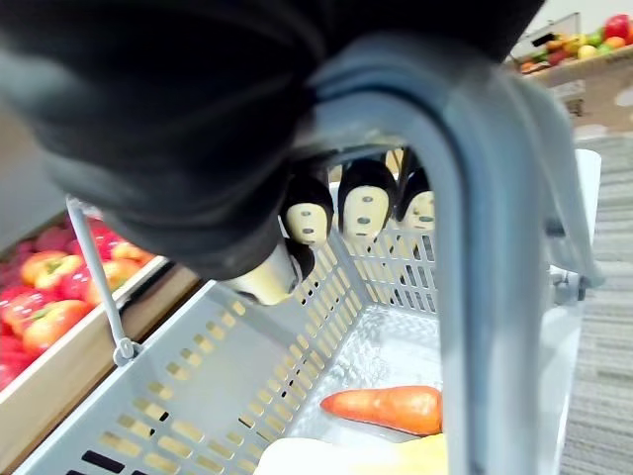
[INFO] the surface at (167,458) range from camera: 22.2 cm
[INFO] the surface at (366,204) distance from viewpoint: 9.2 cm
[INFO] 3D distance between the surface at (565,246) and the surface at (205,245): 14.5 cm
[INFO] sensor-to-surface at (413,394) distance: 26.4 cm
